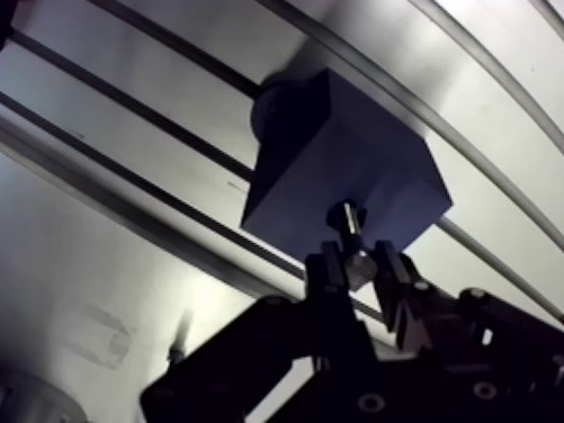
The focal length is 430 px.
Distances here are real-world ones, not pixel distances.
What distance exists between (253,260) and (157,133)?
11.9 cm

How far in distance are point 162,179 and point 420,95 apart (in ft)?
0.566

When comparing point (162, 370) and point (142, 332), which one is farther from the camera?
point (162, 370)

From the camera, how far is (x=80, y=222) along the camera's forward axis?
29.3 cm

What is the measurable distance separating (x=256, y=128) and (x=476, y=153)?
0.142 m

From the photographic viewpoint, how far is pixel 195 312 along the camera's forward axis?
33.9cm

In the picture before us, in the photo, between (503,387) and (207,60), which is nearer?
(503,387)

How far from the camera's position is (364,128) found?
0.619 feet

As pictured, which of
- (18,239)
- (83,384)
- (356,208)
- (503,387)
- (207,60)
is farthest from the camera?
(83,384)

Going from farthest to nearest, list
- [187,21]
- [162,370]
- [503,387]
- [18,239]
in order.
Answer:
[162,370], [18,239], [187,21], [503,387]

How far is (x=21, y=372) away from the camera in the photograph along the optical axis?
44.5 cm

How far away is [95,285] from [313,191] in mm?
229

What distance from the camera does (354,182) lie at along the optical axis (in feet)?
0.625

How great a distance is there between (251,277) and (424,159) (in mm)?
168

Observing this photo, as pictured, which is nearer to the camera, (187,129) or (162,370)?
(187,129)

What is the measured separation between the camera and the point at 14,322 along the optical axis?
381 mm

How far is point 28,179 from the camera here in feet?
0.899

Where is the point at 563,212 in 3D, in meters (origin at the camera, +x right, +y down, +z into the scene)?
(0.207, 0.000, 0.270)

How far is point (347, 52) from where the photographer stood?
0.749 feet

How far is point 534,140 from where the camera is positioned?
0.241 metres

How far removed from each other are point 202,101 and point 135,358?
269 millimetres

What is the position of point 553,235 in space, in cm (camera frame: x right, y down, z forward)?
(21.2, 1.8, 29.0)

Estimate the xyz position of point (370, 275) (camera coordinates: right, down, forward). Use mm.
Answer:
(35, 25, 168)
